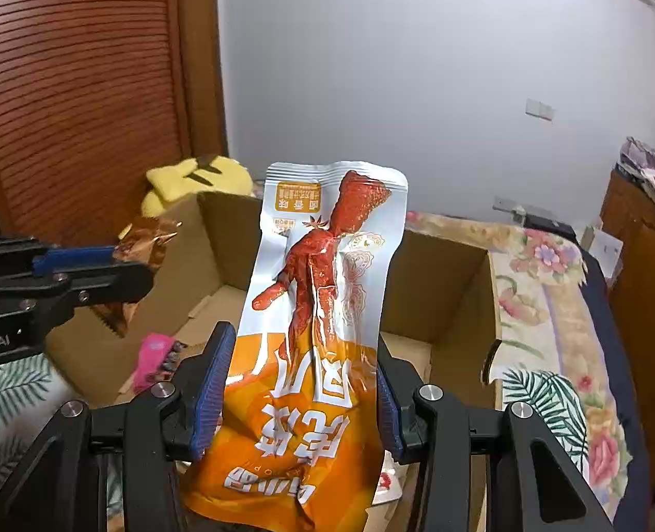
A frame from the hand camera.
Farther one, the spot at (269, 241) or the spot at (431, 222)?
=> Measured from the camera, the farther of the spot at (269, 241) and the spot at (431, 222) is the spot at (431, 222).
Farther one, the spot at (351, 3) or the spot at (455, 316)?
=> Measured from the camera, the farther of the spot at (351, 3) and the spot at (455, 316) is the spot at (351, 3).
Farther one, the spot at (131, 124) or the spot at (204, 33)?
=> Measured from the camera, the farther of the spot at (131, 124) and the spot at (204, 33) is the spot at (204, 33).
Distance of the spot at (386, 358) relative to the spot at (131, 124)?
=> The straight-line distance between the spot at (131, 124) and the spot at (386, 358) is 99.2cm.
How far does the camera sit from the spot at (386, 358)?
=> Measured from the camera, the spot at (386, 358) is 10.3cm away.
